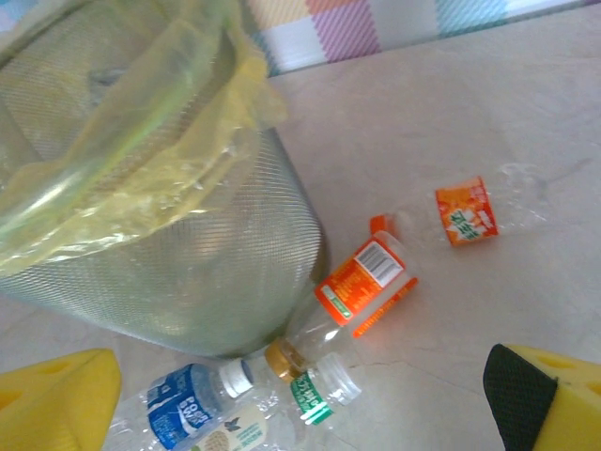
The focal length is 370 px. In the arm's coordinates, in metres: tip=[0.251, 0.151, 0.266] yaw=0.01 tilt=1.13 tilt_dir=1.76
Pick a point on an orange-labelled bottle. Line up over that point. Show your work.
Orange-labelled bottle: at (366, 283)
Where the gripper would land: below the picture
Offset right in the picture ~ -0.015 m
Offset up in the picture ~ 0.120 m
Picture right, in the arm's axes = (cos(yaw), sin(yaw)) = (cos(0.01), sin(0.01)) = (1.000, 0.010)
Picture up, in the arm's axes = (-sin(yaw), cos(yaw)) = (-0.010, 1.000)
Move = offset right * picture right + offset up * picture up = -0.015 * (1.000, 0.010) + 0.120 * (-0.010, 1.000) = (-0.016, 0.120) m
New position = tip + move = (0.251, 0.151) + (-0.016, 0.120) = (0.235, 0.271) m
Length of the move = sqrt((-0.016)**2 + 0.120**2) = 0.121 m
Lined up to begin with (within 0.02 m)? 0.121 >= 0.02, so no
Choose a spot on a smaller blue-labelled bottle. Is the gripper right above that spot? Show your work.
Smaller blue-labelled bottle: at (183, 409)
Where the gripper would land: below the picture
Offset right in the picture ~ -0.189 m
Offset up in the picture ~ 0.035 m
Picture right, in the arm's axes = (cos(yaw), sin(yaw)) = (cos(0.01), sin(0.01)) = (1.000, 0.010)
Picture up, in the arm's axes = (-sin(yaw), cos(yaw)) = (-0.010, 1.000)
Move = offset right * picture right + offset up * picture up = -0.189 * (1.000, 0.010) + 0.035 * (-0.010, 1.000) = (-0.189, 0.033) m
New position = tip + move = (0.251, 0.151) + (-0.189, 0.033) = (0.062, 0.184) m
Length of the move = sqrt((-0.189)**2 + 0.033**2) = 0.192 m
Lined up (within 0.02 m)? 0.192 >= 0.02, so no
